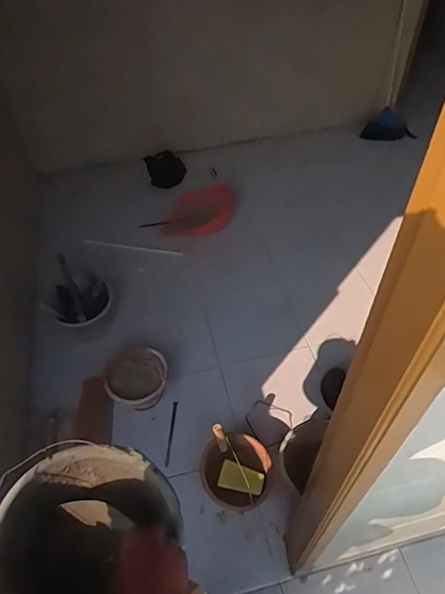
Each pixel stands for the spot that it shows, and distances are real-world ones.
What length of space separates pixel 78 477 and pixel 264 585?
90.3 cm

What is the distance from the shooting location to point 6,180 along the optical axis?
159.1cm

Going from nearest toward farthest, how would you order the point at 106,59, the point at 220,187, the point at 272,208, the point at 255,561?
the point at 255,561 < the point at 106,59 < the point at 220,187 < the point at 272,208

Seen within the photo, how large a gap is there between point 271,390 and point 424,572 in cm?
73.8

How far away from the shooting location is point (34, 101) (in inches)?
50.54

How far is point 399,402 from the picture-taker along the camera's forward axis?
18.89 inches

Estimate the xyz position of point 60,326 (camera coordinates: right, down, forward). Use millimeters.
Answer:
(-653, 121, 1759)

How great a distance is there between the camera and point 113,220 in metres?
2.219

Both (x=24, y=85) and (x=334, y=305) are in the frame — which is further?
(x=334, y=305)

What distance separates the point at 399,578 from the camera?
51.86 inches

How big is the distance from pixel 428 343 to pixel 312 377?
138.5 cm

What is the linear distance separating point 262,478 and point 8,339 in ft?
4.151

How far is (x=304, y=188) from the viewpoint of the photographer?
8.242 feet

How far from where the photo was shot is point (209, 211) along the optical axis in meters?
2.227

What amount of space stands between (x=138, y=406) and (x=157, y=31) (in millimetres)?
1313

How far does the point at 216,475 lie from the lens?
141.5 centimetres

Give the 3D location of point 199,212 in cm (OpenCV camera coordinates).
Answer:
(-12.0, -43.3, 224.0)

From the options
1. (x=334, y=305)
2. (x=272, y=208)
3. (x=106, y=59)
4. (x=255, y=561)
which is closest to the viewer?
(x=255, y=561)

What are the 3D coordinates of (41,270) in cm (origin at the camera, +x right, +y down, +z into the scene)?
(-77.6, -11.4, 187.0)

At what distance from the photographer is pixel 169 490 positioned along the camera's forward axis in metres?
0.653

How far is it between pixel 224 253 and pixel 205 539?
1.295 metres

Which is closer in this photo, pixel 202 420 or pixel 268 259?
pixel 202 420

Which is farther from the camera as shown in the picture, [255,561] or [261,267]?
[261,267]
